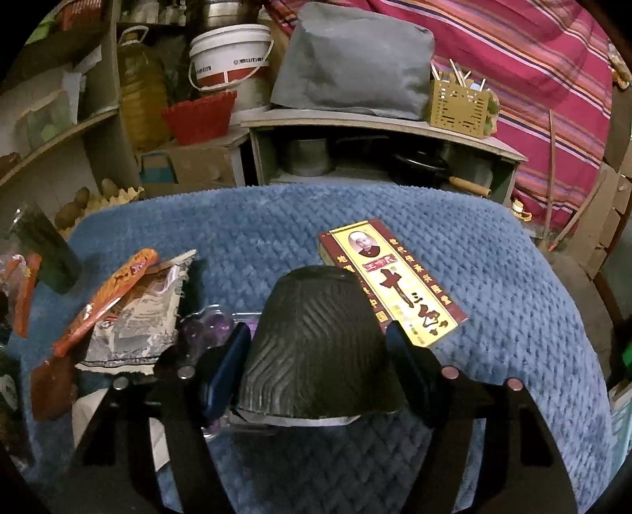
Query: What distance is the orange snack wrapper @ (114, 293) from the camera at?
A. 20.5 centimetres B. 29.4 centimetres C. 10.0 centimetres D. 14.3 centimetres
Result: D.
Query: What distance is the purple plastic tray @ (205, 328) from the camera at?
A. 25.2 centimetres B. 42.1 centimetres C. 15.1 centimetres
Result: C.
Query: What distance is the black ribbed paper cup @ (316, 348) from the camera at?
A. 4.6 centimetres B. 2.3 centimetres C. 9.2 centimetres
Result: C.
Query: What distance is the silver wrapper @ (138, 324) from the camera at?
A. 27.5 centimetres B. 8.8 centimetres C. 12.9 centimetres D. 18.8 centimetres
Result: C.
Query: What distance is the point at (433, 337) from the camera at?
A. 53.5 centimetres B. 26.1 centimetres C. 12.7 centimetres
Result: C.
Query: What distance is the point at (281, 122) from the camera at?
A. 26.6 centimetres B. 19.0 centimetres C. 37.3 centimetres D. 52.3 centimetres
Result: D.
